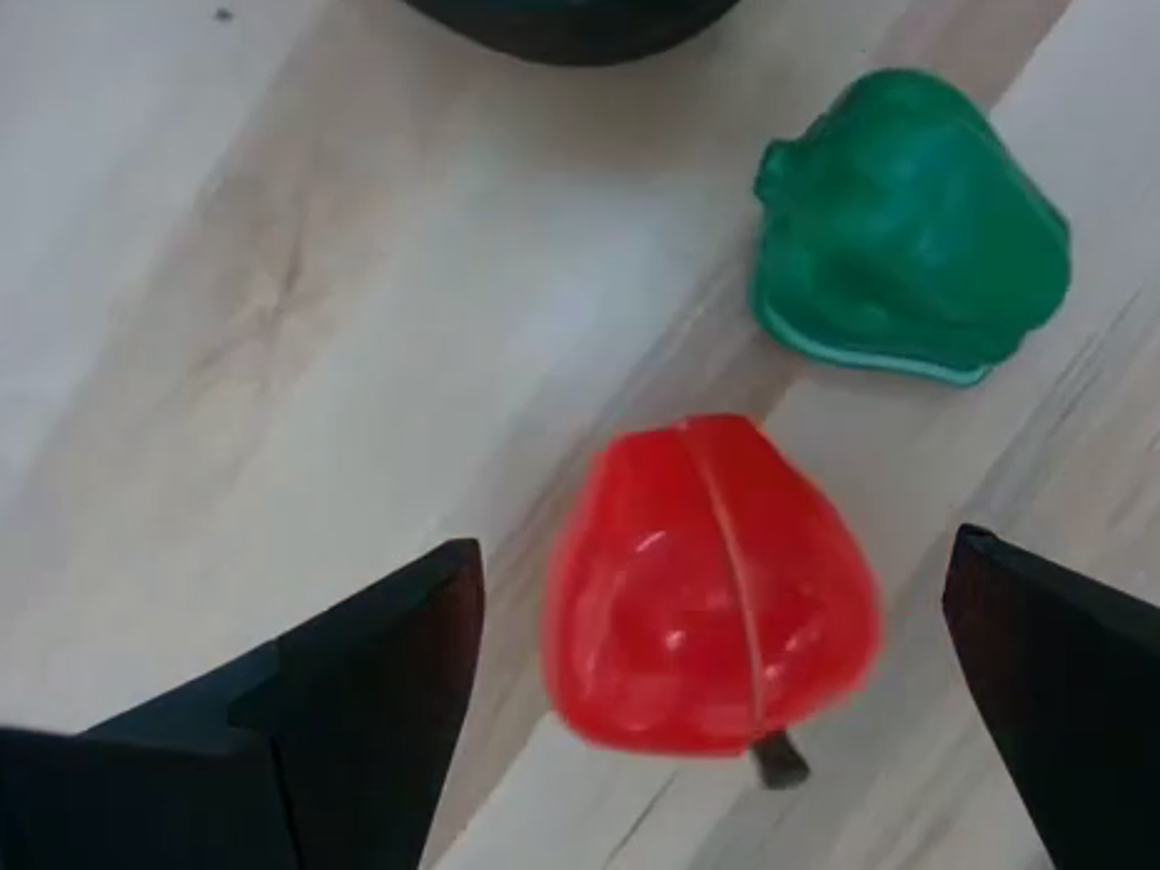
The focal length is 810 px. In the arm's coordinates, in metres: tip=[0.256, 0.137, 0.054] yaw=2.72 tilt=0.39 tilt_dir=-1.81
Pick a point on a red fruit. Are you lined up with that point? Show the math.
Red fruit: at (707, 592)
Going straight down, the gripper lands at: (707, 556)
Offset right in the picture ≈ -0.001 m
Offset up in the picture ≈ -0.006 m
Picture right, in the arm's axes = (cos(yaw), sin(yaw)) = (cos(2.72), sin(2.72)) = (-0.912, 0.409)
Picture up, in the arm's axes = (-sin(yaw), cos(yaw)) = (-0.409, -0.912)
Move = offset right * picture right + offset up * picture up = -0.001 * (-0.912, 0.409) + (-0.006) * (-0.409, -0.912) = (0.003, 0.005) m
New position = tip + move = (0.256, 0.137) + (0.003, 0.005) = (0.259, 0.142) m
Distance to move = sqrt(0.003^2 + 0.005^2) = 0.006 m
Lined up (within 0.02 m)? 0.006 < 0.02, so yes
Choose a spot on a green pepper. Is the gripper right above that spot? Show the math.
Green pepper: at (911, 223)
Going straight down, the gripper lands at: (707, 556)
Offset right in the picture ≈ 0.032 m
Offset up in the picture ≈ 0.051 m
Picture right, in the arm's axes = (cos(yaw), sin(yaw)) = (cos(2.72), sin(2.72)) = (-0.912, 0.409)
Picture up, in the arm's axes = (-sin(yaw), cos(yaw)) = (-0.409, -0.912)
Move = offset right * picture right + offset up * picture up = 0.032 * (-0.912, 0.409) + 0.051 * (-0.409, -0.912) = (-0.050, -0.033) m
New position = tip + move = (0.256, 0.137) + (-0.050, -0.033) = (0.206, 0.104) m
Distance to move = sqrt((-0.050)^2 + (-0.033)^2) = 0.060 m
Lined up (within 0.02 m)? 0.060 >= 0.02, so no
